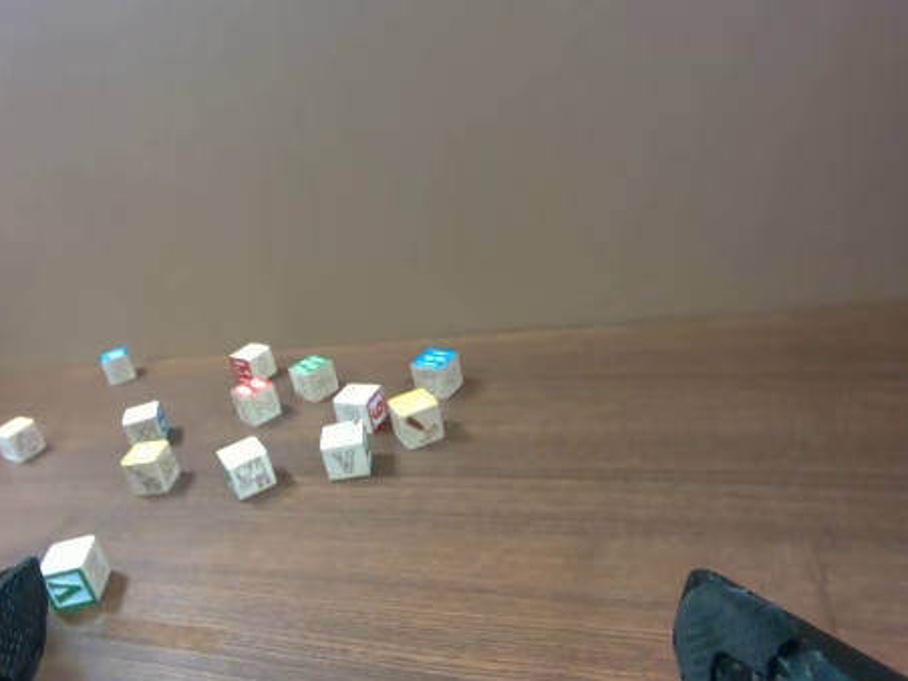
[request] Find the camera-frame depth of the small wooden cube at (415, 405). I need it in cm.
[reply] 47.1 centimetres
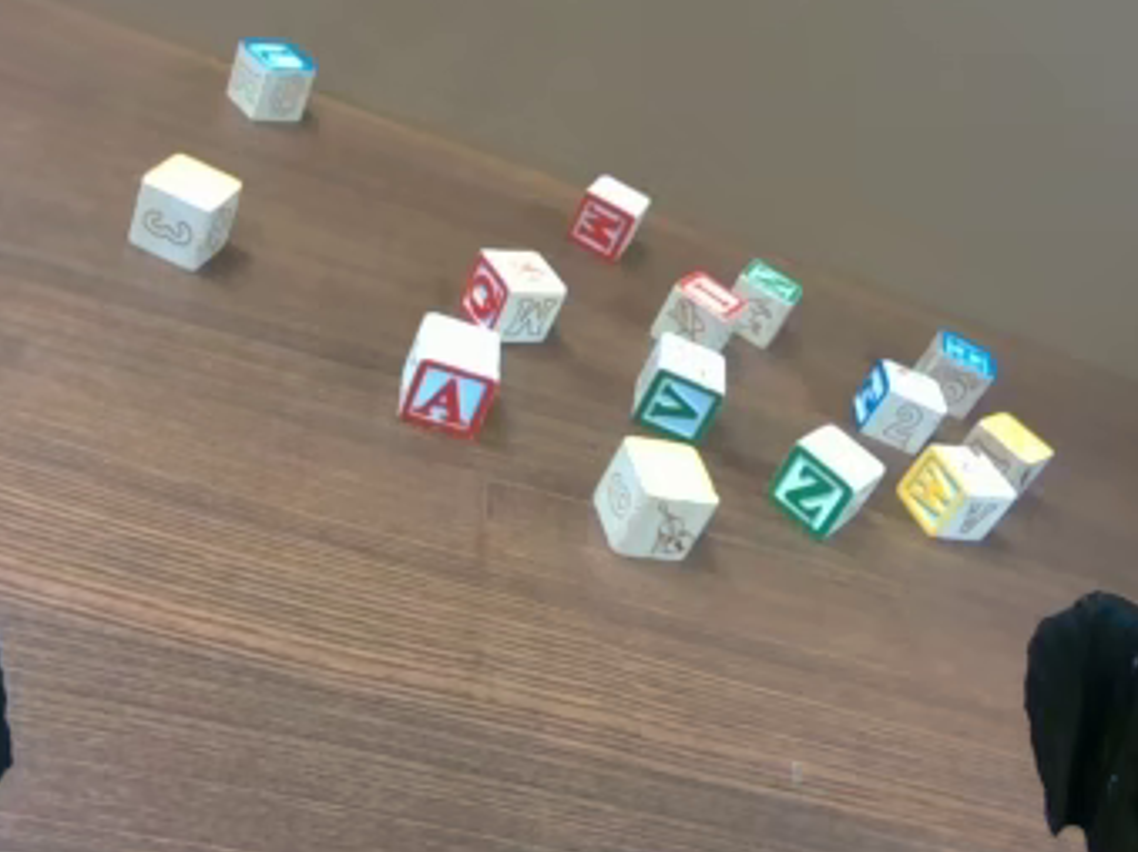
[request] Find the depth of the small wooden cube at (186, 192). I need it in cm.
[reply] 40.7 centimetres
